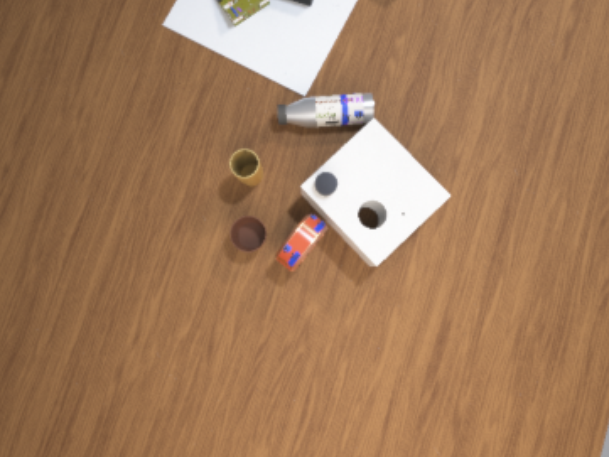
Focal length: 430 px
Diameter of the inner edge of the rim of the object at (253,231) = 5 cm
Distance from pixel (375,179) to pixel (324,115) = 13 cm
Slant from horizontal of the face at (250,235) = 1°
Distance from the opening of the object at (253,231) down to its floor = 3 cm
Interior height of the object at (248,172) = 7 cm
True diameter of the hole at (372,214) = 4 cm
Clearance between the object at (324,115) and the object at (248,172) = 7 cm
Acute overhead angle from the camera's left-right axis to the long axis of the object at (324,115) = 4°
